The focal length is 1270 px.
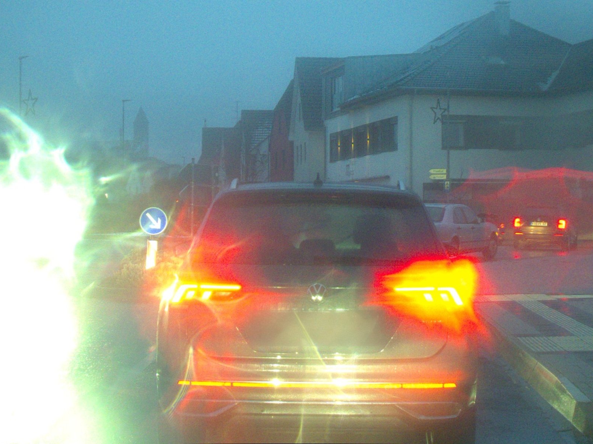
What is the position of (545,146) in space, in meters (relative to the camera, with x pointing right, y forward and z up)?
(12.58, 64.38, 3.79)

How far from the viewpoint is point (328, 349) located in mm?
6479

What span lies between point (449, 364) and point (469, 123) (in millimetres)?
58155

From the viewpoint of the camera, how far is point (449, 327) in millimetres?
6507

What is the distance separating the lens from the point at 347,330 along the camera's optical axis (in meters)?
6.48

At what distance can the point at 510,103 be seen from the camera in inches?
2524

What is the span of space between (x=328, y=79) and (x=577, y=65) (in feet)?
205

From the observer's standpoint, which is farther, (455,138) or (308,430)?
(455,138)

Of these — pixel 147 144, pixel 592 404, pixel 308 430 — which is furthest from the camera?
pixel 147 144

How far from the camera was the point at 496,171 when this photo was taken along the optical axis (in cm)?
6385

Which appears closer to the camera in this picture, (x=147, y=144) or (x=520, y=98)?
(x=147, y=144)

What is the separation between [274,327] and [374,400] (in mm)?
625

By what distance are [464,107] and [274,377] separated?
57973mm

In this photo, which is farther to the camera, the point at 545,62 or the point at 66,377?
the point at 545,62

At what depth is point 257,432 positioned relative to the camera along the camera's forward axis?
6.41 metres

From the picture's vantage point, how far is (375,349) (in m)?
6.48

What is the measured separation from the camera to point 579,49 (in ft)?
226

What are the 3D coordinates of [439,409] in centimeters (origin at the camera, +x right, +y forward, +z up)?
(73, 645, -95)

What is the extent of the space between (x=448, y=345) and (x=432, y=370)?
15cm

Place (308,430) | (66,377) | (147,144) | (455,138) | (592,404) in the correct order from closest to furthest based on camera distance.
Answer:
(308,430) < (592,404) < (66,377) < (147,144) < (455,138)

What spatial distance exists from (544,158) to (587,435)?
5726 cm

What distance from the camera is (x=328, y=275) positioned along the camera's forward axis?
6.49 metres

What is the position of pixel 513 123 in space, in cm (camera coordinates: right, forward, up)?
(1095, 6432, 498)
